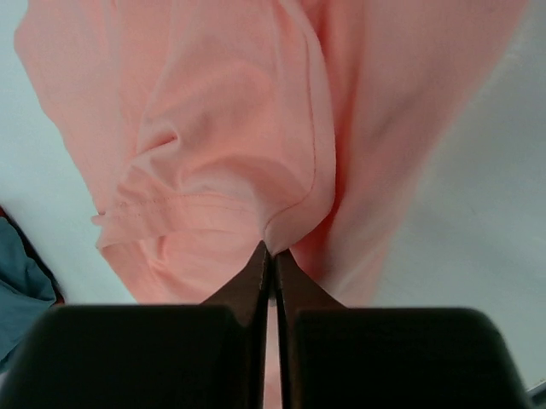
<question>Does pixel (445, 102) appear deeper in the image than pixel (140, 70)?
a: No
b: Yes</question>
<answer>a</answer>
<question>Camera-to-pixel (60, 133) range?
a: 30.6 cm
b: 51.6 cm</question>
<answer>a</answer>
<question>is pixel (44, 235) behind pixel (401, 341) depth-wise
a: No
b: Yes</question>
<answer>b</answer>
